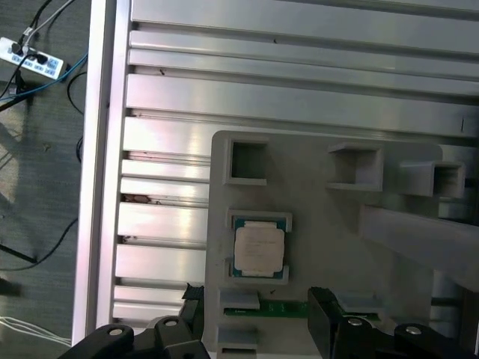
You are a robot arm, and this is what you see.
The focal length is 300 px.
### Check whether the width of the grey holder block at (431, 179) is under 1 centimetre. Reply YES or NO.
NO

### Which of the grey holder block at (431, 179) and the white power strip at (50, 69) is the camera farther from?
The white power strip

